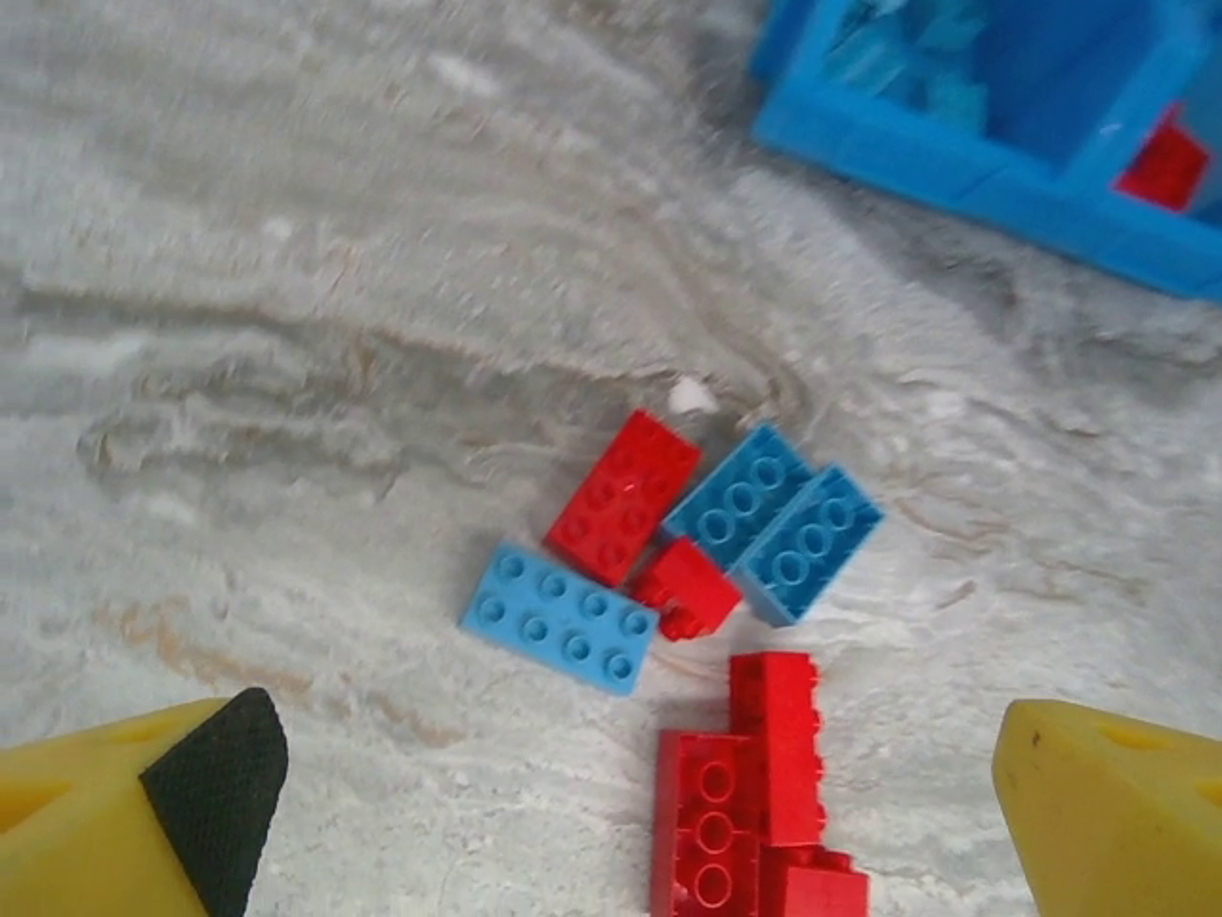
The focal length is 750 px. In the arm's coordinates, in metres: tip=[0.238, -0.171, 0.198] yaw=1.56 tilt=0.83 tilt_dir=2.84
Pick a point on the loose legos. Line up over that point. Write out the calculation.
Loose legos: at (688, 581)
Going straight down, the gripper lands at: (472, 730)
Error right in the image ≈ 0.069 m
Error up in the image ≈ 0.051 m
Image right, in the arm's axes = (cos(yaw), sin(yaw)) = (cos(1.56), sin(1.56)) = (0.011, 1.000)
Image up, in the arm's axes = (-sin(yaw), cos(yaw)) = (-1.000, 0.011)
Move = error right × image right + error up × image up = 0.069 × (0.011, 1.000) + 0.051 × (-1.000, 0.011) = (-0.050, 0.070) m
Target = tip + move = (0.238, -0.171) + (-0.050, 0.070) = (0.188, -0.101) m
Distance to move = √((-0.050)² + 0.070²) = 0.086 m
Lined up to begin with (within 0.02 m)? 0.086 ≥ 0.02, so no
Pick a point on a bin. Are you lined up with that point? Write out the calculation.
Bin: at (957, 153)
Going straight down, the gripper lands at: (472, 730)
Error right in the image ≈ 0.194 m
Error up in the image ≈ 0.246 m
Image right, in the arm's axes = (cos(yaw), sin(yaw)) = (cos(1.56), sin(1.56)) = (0.011, 1.000)
Image up, in the arm's axes = (-sin(yaw), cos(yaw)) = (-1.000, 0.011)
Move = error right × image right + error up × image up = 0.194 × (0.011, 1.000) + 0.246 × (-1.000, 0.011) = (-0.244, 0.197) m
Target = tip + move = (0.238, -0.171) + (-0.244, 0.197) = (-0.006, 0.026) m
Distance to move = √((-0.244)² + 0.197²) = 0.314 m
Lined up (within 0.02 m)? 0.314 ≥ 0.02, so no
